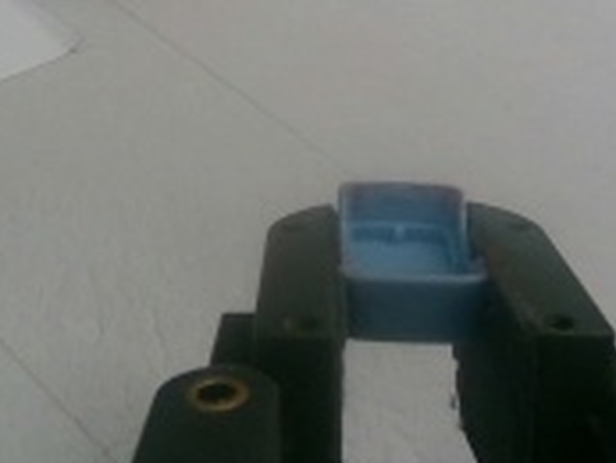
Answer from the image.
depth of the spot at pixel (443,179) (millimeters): 205
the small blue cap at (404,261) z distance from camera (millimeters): 87
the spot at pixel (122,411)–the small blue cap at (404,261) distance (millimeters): 82
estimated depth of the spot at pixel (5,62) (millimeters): 206
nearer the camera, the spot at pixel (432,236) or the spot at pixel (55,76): spot at pixel (432,236)
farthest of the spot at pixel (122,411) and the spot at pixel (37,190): spot at pixel (37,190)
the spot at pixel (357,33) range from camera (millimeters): 242
